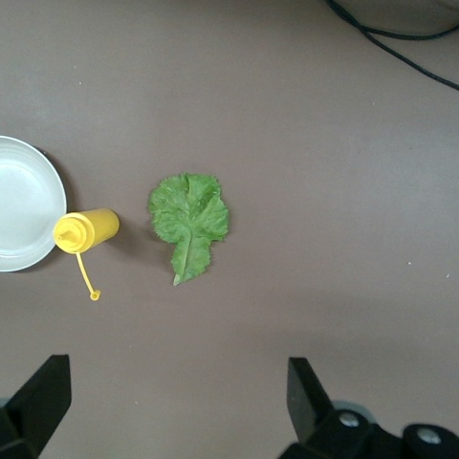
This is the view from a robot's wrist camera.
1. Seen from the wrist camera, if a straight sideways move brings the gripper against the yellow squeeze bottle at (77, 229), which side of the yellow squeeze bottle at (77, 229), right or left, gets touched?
right
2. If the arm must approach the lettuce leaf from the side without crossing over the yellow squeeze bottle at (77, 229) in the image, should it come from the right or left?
right
